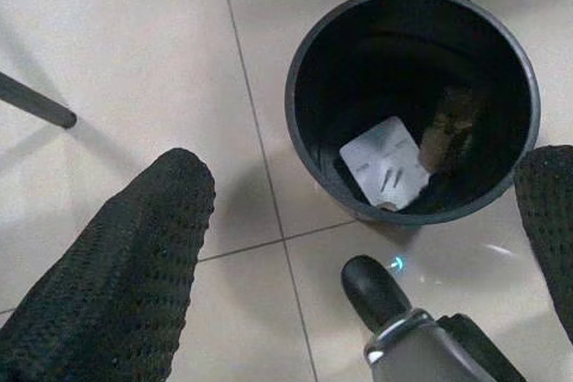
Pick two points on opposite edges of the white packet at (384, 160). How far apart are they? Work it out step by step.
Real span ~ 12.0 cm
Edge pixels: (366, 130), (411, 203)
Span in the image = sqrt((411 - 366)**2 + (203 - 130)**2) = 86 px
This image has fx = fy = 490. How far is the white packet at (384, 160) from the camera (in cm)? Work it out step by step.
Depth = focal length * real span / span in the image = 490 * 12.0 / 86 = 68.4 cm
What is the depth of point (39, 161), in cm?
71.3
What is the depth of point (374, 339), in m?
0.348
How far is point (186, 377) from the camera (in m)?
0.633
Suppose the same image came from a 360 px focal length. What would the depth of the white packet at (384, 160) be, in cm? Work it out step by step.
Depth = focal length * real span / span in the image = 360 * 12.0 / 86 = 50.2 cm
